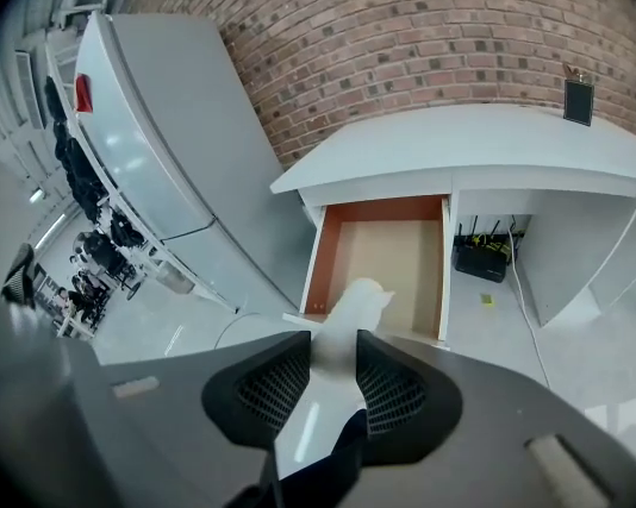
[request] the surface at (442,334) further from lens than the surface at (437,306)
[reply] nope
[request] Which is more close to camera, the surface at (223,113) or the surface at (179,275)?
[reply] the surface at (223,113)
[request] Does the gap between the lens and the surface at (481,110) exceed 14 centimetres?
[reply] yep
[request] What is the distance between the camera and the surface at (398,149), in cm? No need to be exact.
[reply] 29 centimetres
